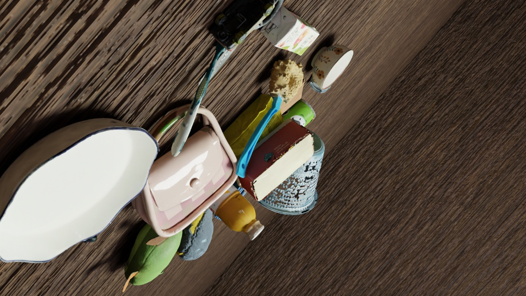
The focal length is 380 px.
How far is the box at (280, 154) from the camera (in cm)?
76.7
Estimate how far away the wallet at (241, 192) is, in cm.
105.4
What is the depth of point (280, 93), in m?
0.695
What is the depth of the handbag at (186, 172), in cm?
62.1
